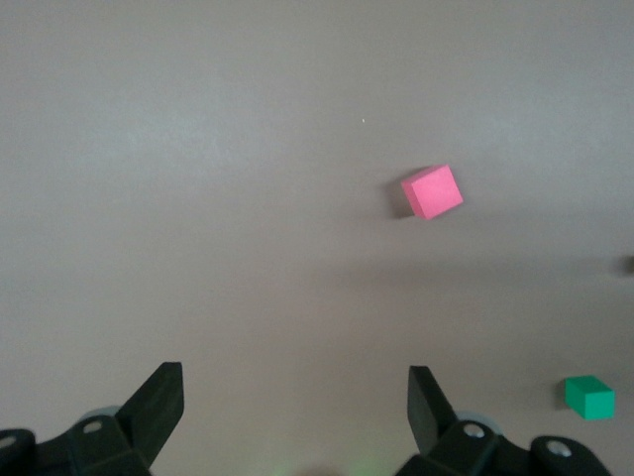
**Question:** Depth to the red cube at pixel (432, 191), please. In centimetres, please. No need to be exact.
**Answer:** 55

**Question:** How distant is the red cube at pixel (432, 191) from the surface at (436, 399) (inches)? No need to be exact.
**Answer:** 18

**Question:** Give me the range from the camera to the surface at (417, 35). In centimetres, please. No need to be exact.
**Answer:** 57

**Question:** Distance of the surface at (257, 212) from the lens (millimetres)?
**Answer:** 606

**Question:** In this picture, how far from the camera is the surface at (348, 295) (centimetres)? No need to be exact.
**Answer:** 64

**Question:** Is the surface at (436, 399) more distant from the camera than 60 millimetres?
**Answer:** yes

